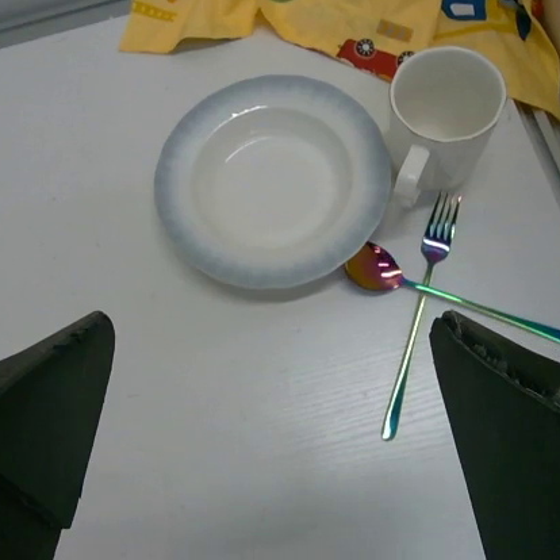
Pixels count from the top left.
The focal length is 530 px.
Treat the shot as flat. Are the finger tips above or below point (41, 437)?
Above.
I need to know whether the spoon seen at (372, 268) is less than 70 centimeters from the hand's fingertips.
Yes
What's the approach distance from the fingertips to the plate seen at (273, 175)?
About 0.302 meters.
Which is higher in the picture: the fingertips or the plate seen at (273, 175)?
The plate seen at (273, 175).
